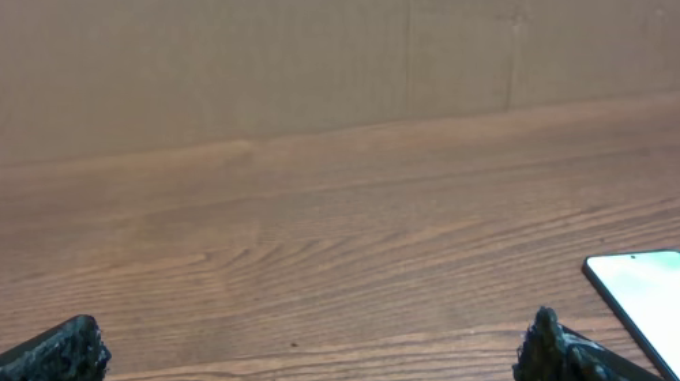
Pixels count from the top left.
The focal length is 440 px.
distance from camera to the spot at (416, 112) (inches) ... 24.8
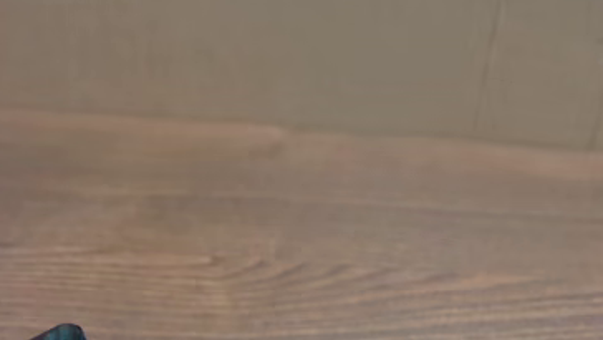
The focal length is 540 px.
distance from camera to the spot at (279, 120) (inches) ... 24.9
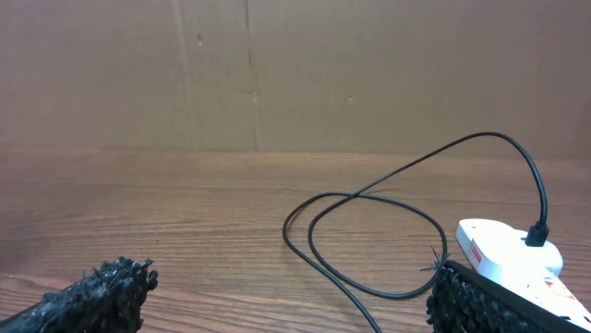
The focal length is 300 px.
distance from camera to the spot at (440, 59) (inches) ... 21.1
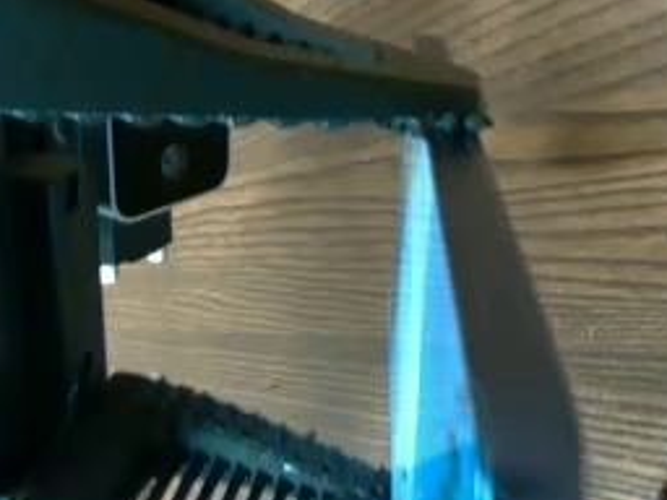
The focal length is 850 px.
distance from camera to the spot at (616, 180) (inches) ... 9.3
